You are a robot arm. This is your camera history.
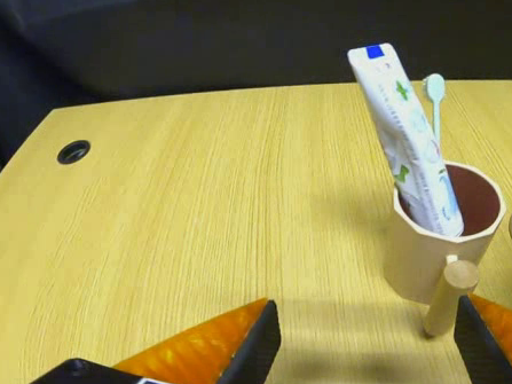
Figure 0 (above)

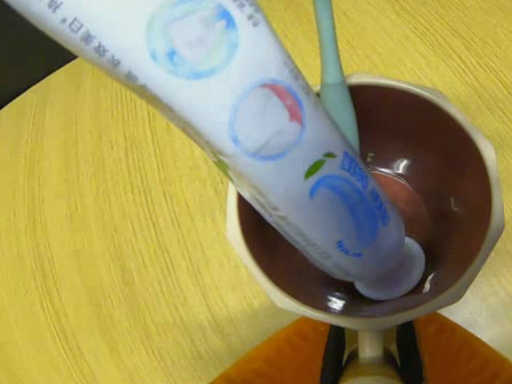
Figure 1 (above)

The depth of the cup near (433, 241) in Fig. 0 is 20 centimetres.
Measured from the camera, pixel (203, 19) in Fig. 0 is 41 centimetres away.
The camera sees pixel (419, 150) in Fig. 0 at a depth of 18 centimetres.
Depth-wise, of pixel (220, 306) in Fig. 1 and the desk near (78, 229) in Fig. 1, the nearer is pixel (220, 306) in Fig. 1.
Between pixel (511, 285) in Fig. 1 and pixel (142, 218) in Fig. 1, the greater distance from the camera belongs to pixel (142, 218) in Fig. 1.
